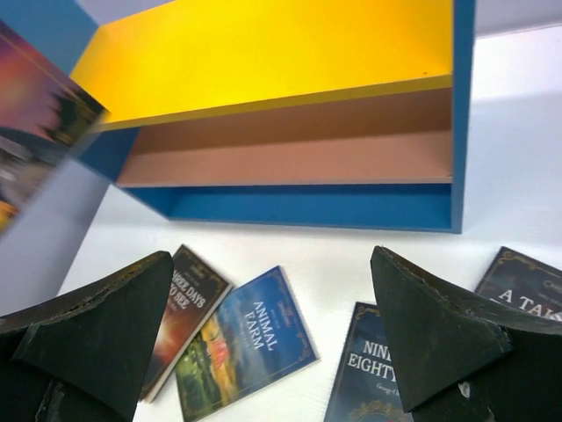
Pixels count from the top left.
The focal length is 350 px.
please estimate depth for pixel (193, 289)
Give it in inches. approx. 21.8in
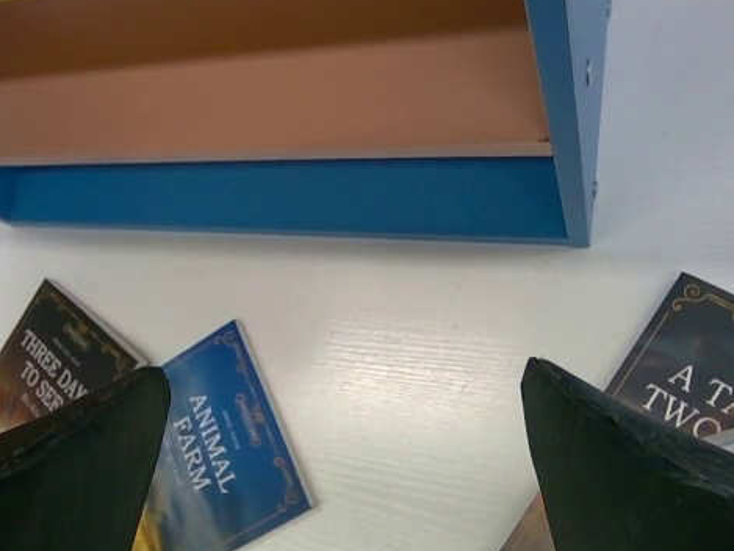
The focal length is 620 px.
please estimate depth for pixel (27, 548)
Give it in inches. approx. 3.4in
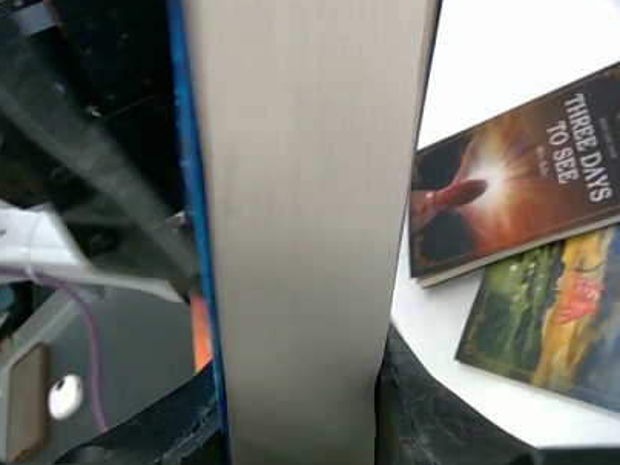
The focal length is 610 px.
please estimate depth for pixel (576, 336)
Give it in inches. approx. 16.1in
